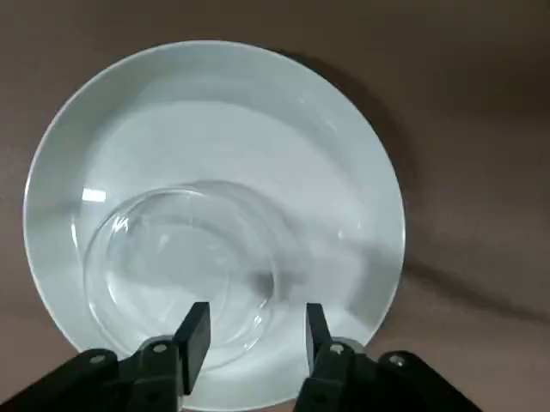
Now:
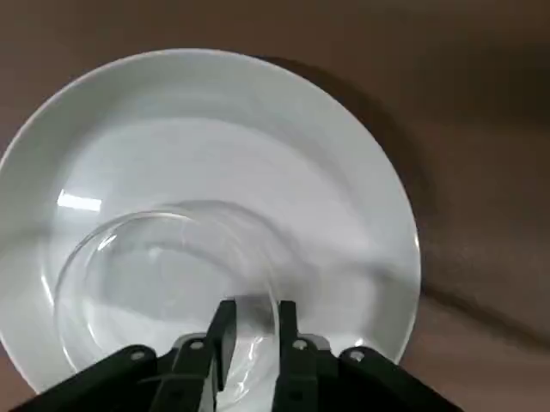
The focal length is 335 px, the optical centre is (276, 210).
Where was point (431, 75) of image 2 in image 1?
[415, 68]
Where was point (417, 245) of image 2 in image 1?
[397, 218]
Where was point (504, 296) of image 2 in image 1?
[475, 269]
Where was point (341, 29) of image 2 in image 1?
[336, 24]
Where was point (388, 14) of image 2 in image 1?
[378, 12]
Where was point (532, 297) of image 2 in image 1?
[500, 270]
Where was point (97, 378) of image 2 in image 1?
on the gripper
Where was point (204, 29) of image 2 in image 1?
[214, 21]
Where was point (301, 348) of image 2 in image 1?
on the gripper
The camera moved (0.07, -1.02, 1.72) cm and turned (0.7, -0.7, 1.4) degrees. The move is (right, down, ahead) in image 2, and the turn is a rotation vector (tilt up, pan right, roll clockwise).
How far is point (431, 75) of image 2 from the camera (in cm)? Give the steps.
Match in image 1: (415, 68)
Lens distortion: small
Without the rotation = (415, 68) rotated by (-0.7, 0.7, -1.4) degrees = (416, 69)
Disparity in x = 416 - 431 = -15 px
Pixels from centre = 416 - 276 = 140 px
Depth = (focal length * move right - pixels from centre * move ahead) / disparity = (335 * 0.07 - 140 * 1.72) / (-15) = (23.45 - 240.8) / (-15) = -217.35 / (-15) = 14.5 cm
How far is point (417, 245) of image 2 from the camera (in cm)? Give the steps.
Match in image 1: (397, 218)
Lens distortion: small
Without the rotation = (397, 218) rotated by (-0.7, 0.7, -1.4) degrees = (402, 219)
Disparity in y = 219 - 245 = -26 px
Pixels from centre = 219 - 210 = 9 px
Depth = (focal length * move down - pixels from centre * move ahead) / disparity = (335 * (-1.02) - 9 * 1.72) / (-26) = (-341.7 - 15.48) / (-26) = -357.18 / (-26) = 13.7 cm
